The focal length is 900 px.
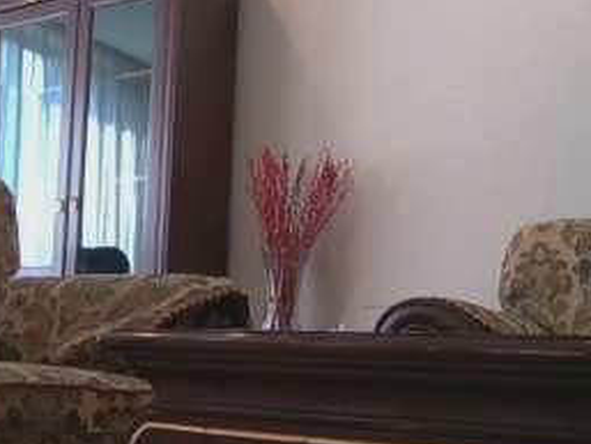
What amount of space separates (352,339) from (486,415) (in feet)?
0.463

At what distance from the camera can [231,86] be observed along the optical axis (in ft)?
11.850

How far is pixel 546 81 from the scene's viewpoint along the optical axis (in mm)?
3067

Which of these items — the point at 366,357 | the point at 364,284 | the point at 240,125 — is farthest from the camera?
the point at 240,125

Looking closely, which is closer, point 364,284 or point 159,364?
point 159,364

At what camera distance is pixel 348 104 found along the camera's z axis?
3.406 metres

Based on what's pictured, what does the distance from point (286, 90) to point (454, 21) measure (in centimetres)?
67.3

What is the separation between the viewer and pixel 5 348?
6.378 feet

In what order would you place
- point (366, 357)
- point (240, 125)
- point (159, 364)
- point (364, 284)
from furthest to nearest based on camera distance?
point (240, 125) > point (364, 284) > point (159, 364) > point (366, 357)

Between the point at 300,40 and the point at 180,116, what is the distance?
22.72 inches

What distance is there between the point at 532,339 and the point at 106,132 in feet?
9.438

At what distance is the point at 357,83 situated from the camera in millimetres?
3406

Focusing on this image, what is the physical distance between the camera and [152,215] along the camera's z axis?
3.259 metres

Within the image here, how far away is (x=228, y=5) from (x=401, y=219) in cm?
113.1

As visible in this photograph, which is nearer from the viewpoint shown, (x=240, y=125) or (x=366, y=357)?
(x=366, y=357)

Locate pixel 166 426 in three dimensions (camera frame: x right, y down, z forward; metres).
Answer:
(-0.143, 0.227, 0.974)

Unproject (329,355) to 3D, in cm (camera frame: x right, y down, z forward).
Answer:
(3.3, 13.0, 87.1)

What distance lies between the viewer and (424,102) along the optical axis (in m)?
3.263

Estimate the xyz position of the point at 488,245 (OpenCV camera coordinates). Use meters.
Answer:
(0.633, 0.083, 3.055)

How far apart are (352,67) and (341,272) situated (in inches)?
29.77

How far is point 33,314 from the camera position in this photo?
197.9 cm

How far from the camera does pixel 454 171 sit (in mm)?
3163
